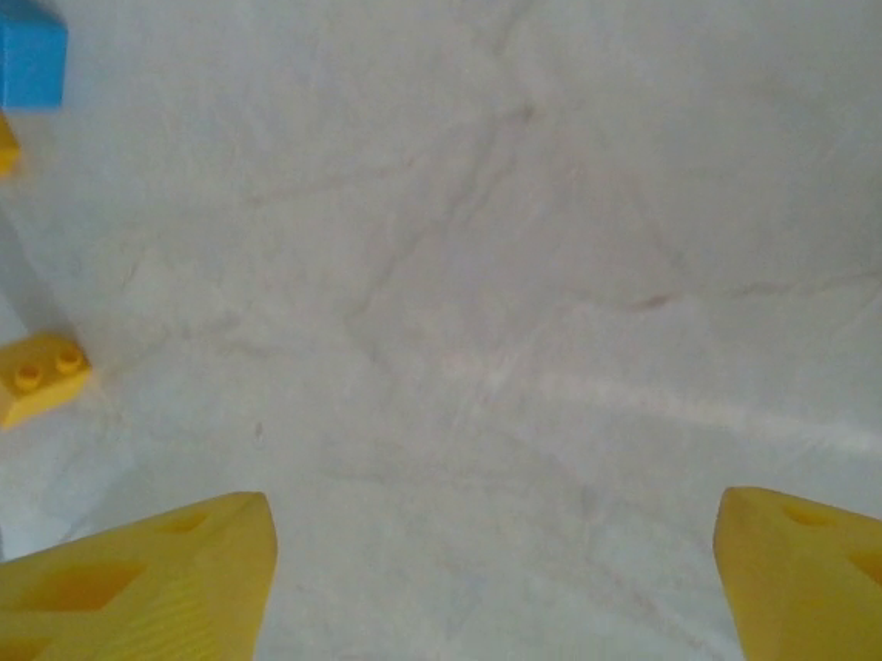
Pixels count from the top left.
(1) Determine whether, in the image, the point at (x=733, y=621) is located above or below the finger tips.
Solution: Below
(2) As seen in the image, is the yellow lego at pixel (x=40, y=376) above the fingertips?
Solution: Yes
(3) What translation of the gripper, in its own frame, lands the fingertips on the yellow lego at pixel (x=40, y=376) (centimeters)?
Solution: Left by 18.5cm / down by 6.8cm / forward by 13.9cm
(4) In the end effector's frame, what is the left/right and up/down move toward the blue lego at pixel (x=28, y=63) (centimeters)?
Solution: Left by 15.5cm / up by 5.3cm
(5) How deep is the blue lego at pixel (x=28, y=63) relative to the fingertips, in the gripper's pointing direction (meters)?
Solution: 0.146m
